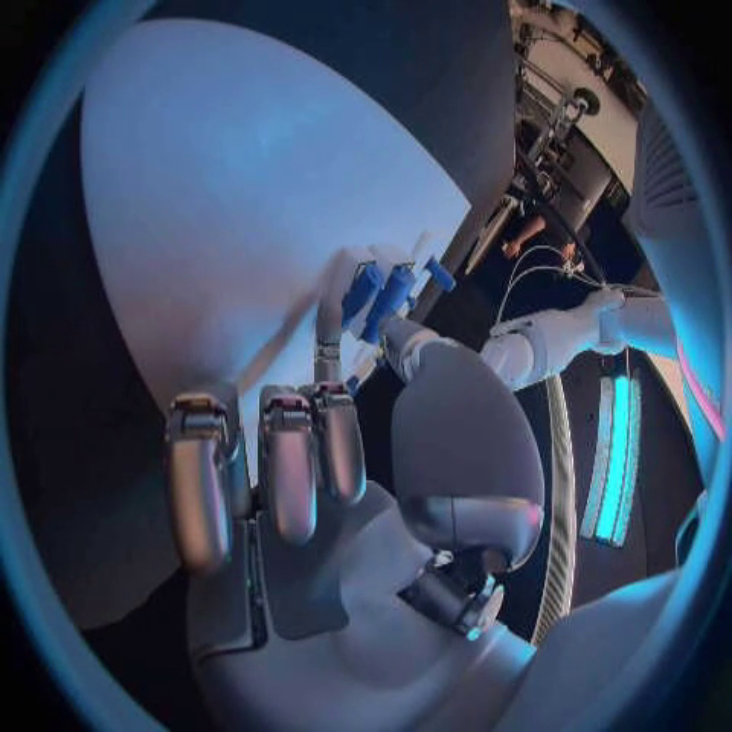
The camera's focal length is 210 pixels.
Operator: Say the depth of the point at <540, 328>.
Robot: 310 mm
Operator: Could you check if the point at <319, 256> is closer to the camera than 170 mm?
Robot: Yep
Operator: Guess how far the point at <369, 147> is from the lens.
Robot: 81 mm
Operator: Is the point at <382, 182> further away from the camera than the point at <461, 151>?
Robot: Nope
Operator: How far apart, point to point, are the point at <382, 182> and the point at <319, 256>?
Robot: 53 mm
